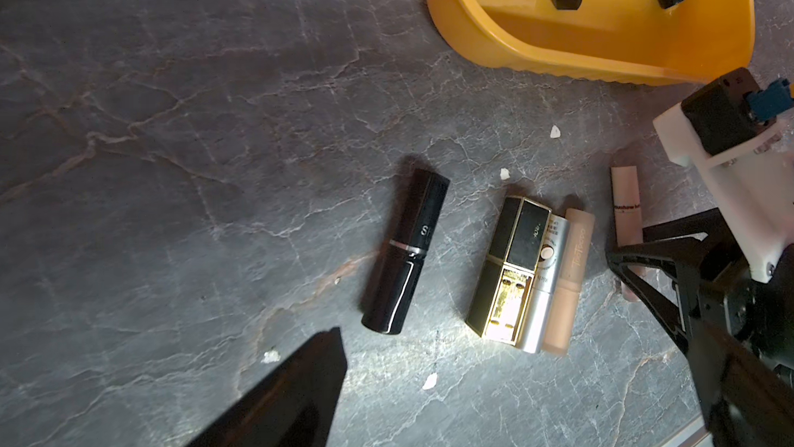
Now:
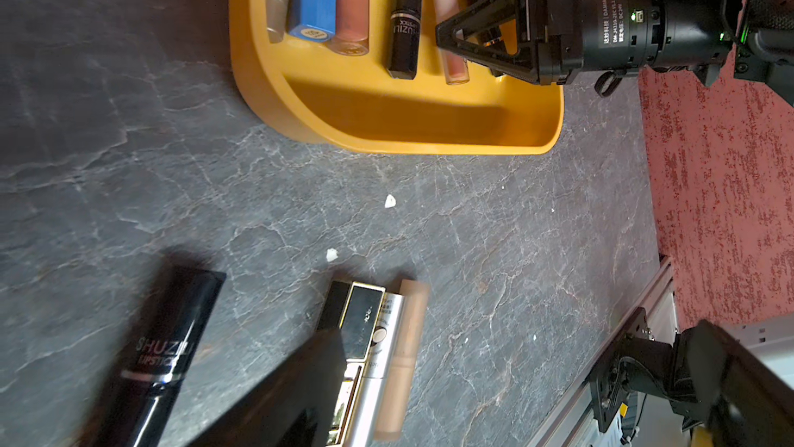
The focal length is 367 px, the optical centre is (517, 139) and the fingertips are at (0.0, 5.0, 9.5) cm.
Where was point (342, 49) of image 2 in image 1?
out of view
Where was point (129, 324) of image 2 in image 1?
[364, 200]
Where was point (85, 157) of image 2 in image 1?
[335, 69]
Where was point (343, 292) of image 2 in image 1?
[515, 207]
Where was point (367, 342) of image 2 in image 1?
[536, 256]
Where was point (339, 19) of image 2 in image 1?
out of view
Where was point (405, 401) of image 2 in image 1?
[570, 324]
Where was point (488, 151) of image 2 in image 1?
[660, 74]
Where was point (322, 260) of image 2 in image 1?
[497, 177]
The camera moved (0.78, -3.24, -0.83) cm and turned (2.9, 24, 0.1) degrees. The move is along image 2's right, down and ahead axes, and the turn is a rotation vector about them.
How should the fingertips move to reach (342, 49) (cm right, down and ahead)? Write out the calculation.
In image 1: out of view, so can't triangulate
Depth by eye ≈ 22.4 cm
Right of the camera ≈ -10.7 cm
Down from the camera ≈ -5.2 cm
Offset = (right, down, depth) - fingertips = (-10.7, -5.2, 22.4) - (0.0, 5.0, 9.5) = (-10.7, -10.2, 12.9) cm
Between the fingers? no
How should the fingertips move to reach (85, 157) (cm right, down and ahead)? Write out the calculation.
In image 1: (335, 69)
Lens distortion: small
Corrected for the turn = (335, 69) rotated by (-2.9, -24, -0.1) degrees = (78, 65)
Disparity in y = 65 - 157 = -92 px
Pixels from centre = 65 - 139 = -74 px
Depth = (focal length × move down - pixels from centre × move ahead) / disparity = (367 × (-3.24) - (-74) × (-0.83)) / (-92) = (-1189.08 - 61.42) / (-92) = -1250.5 / (-92) = 13.6 cm
Right of the camera = (x - centre x) × depth / focal length = (85 - 517) × 13.6 / 367 = -16.0 cm
Down from the camera = (y - centre y) × depth / focal length = (157 - 139) × 13.6 / 367 = 0.7 cm
Offset = (right, down, depth) - fingertips = (-16.0, 0.7, 13.6) - (0.0, 5.0, 9.5) = (-16.0, -4.3, 4.1) cm
Between the fingers? no
